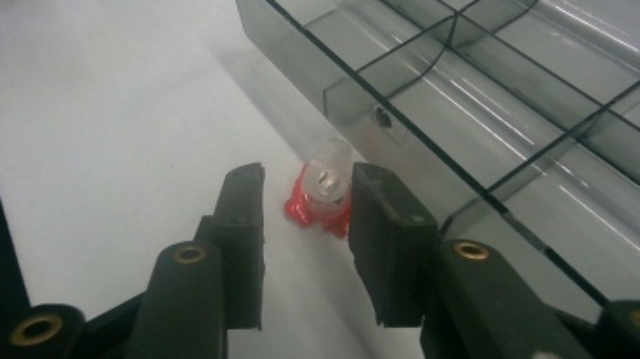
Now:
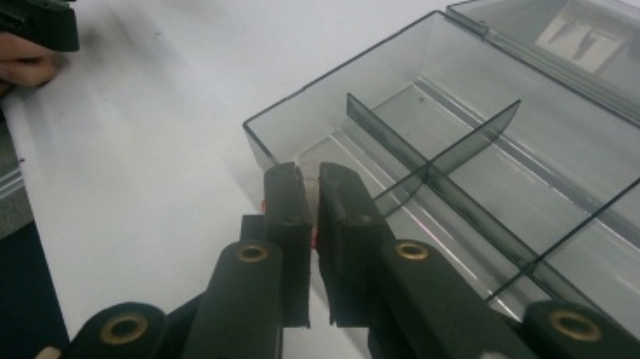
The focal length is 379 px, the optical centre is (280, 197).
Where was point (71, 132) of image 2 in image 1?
[23, 18]
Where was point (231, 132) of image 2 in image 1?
[216, 10]
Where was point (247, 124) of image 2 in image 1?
out of view
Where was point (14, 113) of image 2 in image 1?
out of view
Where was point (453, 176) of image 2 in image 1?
[484, 44]
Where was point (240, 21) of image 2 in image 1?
out of view
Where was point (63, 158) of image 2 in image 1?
[12, 46]
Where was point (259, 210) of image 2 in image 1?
[247, 89]
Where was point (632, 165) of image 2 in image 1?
out of view
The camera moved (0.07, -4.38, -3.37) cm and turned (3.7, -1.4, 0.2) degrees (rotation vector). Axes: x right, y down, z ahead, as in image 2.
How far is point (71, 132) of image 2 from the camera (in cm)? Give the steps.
In image 1: (23, 18)
Lens distortion: small
Without the rotation = (23, 18) rotated by (-3.7, 1.4, -0.2) degrees = (42, 50)
Disparity in y = 50 - 132 = -82 px
Pixels from centre = 50 - 197 = -147 px
Depth = (focal length · move down - pixels from centre · move ahead) / disparity = (379 · (-4.38) - (-147) · (-3.37)) / (-82) = (-1660.02 - 495.39) / (-82) = -2155.41 / (-82) = 26.3 cm
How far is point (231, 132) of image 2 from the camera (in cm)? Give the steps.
In image 1: (216, 10)
Lens distortion: small
Without the rotation = (216, 10) rotated by (-3.7, 1.4, -0.2) degrees = (227, 40)
Disparity in y = 40 - 132 = -92 px
Pixels from centre = 40 - 197 = -157 px
Depth = (focal length · move down - pixels from centre · move ahead) / disparity = (379 · (-4.38) - (-157) · (-3.37)) / (-92) = (-1660.02 - 529.09) / (-92) = -2189.11 / (-92) = 23.8 cm
